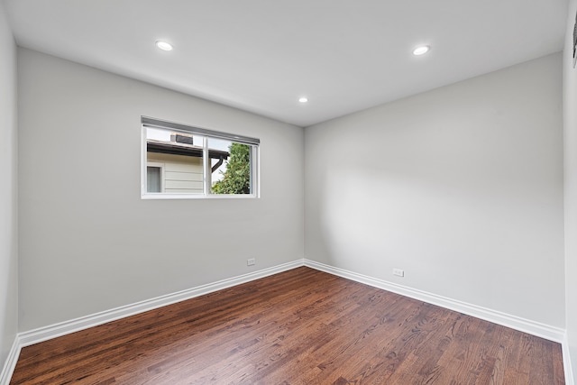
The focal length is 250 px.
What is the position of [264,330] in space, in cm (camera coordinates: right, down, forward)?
(-22, 128, 236)

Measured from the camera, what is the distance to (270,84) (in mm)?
2828

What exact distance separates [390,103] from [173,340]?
3.58 metres

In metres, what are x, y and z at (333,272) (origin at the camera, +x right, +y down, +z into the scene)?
(0.71, 1.28, 4.02)

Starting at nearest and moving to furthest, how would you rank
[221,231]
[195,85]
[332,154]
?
[195,85]
[221,231]
[332,154]

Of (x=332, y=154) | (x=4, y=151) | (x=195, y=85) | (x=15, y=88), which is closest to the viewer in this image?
(x=4, y=151)

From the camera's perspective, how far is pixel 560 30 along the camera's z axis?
191cm

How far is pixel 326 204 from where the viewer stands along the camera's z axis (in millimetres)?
4145

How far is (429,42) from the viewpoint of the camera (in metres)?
2.05

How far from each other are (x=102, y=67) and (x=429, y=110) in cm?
349

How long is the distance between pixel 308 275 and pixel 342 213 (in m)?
1.10

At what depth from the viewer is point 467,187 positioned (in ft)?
8.75

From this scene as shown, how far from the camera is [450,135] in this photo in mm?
2799

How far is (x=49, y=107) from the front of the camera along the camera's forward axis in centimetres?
222

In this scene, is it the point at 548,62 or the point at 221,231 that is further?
the point at 221,231

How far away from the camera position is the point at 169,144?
3.08 metres

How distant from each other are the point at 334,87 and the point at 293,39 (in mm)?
1013

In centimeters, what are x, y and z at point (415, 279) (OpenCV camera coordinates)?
(154, 105, 308)

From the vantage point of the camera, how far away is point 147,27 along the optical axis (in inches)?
73.5

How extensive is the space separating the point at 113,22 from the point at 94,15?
4.3 inches

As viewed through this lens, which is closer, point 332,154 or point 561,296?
point 561,296

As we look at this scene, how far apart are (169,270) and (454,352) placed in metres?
2.87
